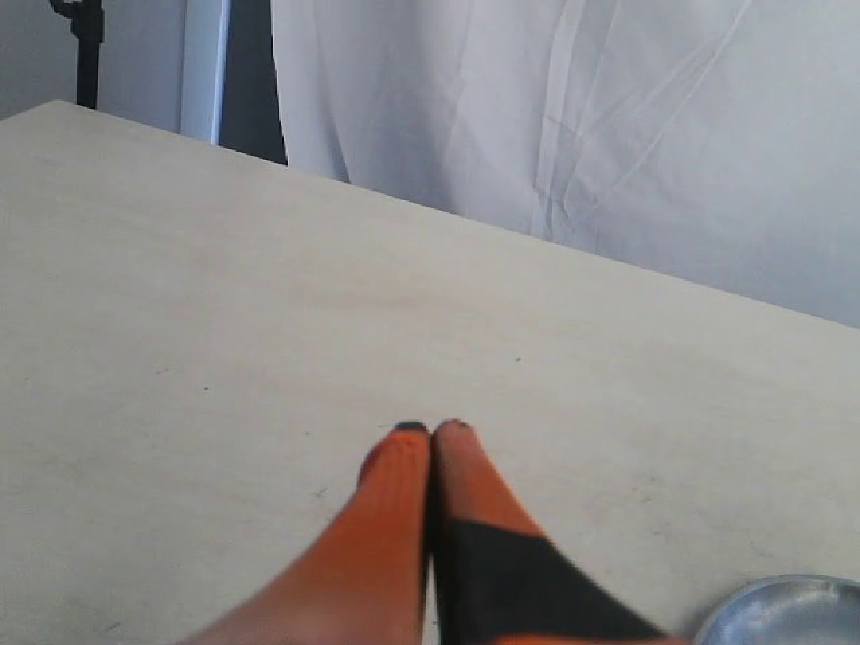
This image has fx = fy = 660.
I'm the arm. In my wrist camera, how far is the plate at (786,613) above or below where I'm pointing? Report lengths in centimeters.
Should be 16.9 centimeters down.
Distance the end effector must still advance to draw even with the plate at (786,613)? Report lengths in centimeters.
13.0 centimeters.
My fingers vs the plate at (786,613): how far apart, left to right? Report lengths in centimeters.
Something like 16.0 centimeters to the right.
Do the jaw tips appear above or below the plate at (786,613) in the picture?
In the picture, the jaw tips are above the plate at (786,613).
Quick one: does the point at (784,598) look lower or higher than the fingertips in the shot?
In the shot, the point at (784,598) appears lower than the fingertips.
